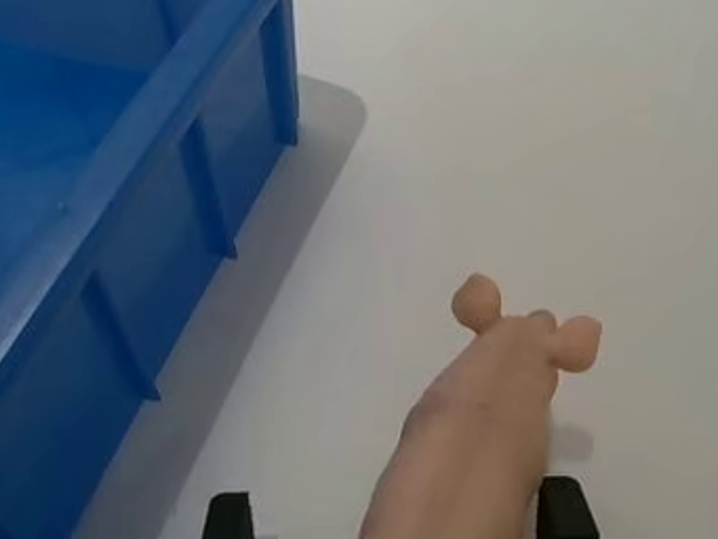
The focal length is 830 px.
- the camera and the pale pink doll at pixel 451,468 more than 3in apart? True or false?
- True.
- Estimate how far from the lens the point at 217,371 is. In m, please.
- Somewhere near 0.213m.
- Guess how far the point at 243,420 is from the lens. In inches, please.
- I'd say 8.1in.
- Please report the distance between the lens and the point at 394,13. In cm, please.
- The depth is 30.7cm.
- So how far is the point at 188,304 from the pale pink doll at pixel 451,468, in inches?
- It's about 3.8in.
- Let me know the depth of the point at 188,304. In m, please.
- 0.219m.
